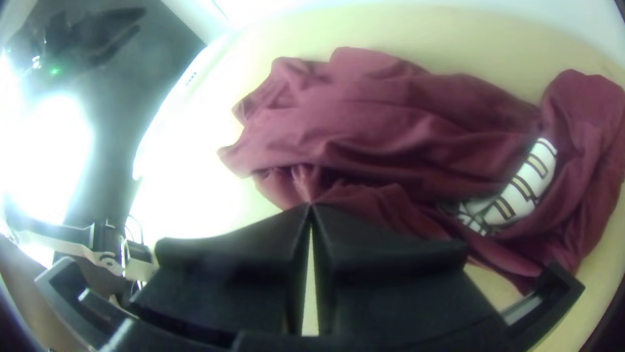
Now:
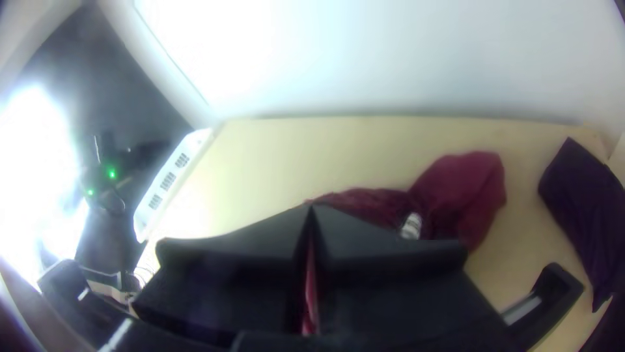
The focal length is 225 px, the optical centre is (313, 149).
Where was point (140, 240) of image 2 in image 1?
[135, 177]
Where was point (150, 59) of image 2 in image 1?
out of view
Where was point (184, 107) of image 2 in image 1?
[200, 26]
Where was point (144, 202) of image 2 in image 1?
[148, 131]
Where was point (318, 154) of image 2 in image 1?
[381, 42]
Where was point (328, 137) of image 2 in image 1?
[394, 23]
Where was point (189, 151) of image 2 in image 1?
[203, 69]
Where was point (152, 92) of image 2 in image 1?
[165, 16]
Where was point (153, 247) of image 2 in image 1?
[146, 183]
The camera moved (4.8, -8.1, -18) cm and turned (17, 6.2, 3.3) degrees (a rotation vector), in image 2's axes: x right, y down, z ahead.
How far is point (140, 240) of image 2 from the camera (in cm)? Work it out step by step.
Same point in image 1: (135, 177)
Lens distortion: too large to triangulate
Depth ~ 60.2 cm
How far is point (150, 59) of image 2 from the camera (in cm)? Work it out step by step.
Same point in image 1: out of view, so can't triangulate
Depth ~ 107.8 cm
